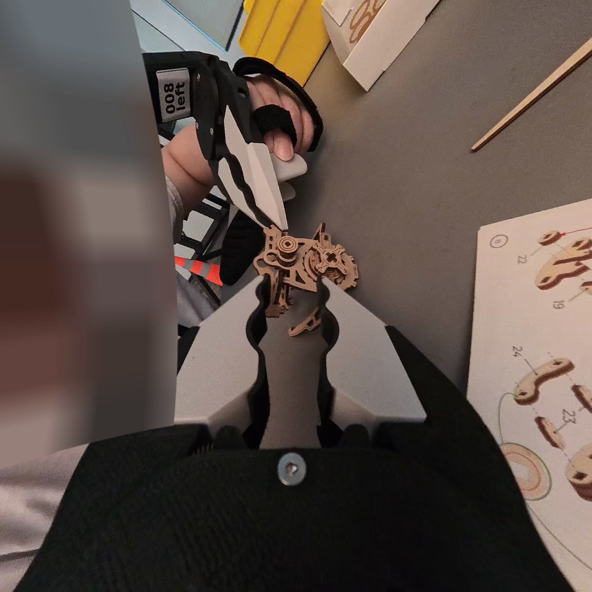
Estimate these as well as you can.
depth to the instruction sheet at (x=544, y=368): 86 mm
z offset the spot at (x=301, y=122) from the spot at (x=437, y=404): 165 mm
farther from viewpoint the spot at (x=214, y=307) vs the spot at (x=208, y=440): the spot at (x=214, y=307)
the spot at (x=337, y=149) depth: 249 mm
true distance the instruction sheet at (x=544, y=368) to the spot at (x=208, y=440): 112 mm
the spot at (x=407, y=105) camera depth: 185 mm
